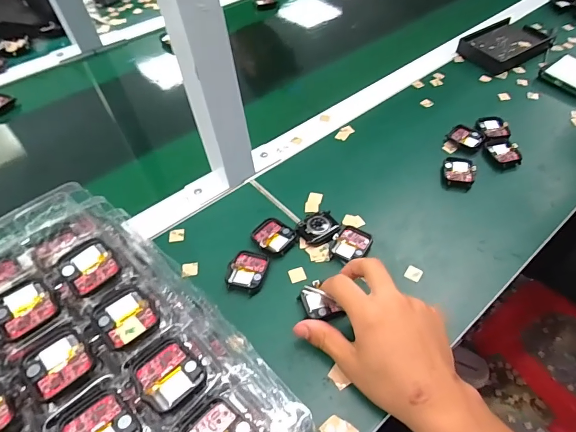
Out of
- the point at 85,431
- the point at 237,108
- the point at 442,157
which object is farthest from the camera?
the point at 442,157

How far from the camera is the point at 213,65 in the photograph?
0.381 meters

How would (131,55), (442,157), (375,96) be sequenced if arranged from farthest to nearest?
(131,55) → (375,96) → (442,157)

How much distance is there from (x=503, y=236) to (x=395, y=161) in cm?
16.3

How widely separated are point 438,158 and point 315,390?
1.060 feet

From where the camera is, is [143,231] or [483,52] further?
[483,52]

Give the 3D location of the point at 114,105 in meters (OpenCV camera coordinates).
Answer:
(-0.332, -0.212, 0.807)

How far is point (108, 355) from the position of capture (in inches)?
10.60

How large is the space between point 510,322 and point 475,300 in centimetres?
87.0

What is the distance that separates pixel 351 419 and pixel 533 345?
3.338 feet

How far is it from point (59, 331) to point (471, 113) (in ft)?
1.773

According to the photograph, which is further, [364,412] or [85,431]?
[364,412]

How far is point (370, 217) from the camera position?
445 mm

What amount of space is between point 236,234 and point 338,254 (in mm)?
115

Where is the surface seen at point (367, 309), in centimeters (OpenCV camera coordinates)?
(6.4, 7.5, 30.5)

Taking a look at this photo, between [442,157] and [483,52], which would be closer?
[442,157]

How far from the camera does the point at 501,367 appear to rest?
105.4 centimetres

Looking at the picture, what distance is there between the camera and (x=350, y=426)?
0.303m

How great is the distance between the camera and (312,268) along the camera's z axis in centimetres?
40.4

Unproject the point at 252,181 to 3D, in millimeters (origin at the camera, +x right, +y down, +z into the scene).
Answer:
(-42, -41, 491)

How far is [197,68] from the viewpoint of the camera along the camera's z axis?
37.3 centimetres

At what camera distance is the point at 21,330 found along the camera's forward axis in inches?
11.23

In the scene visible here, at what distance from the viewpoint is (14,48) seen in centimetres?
73.7
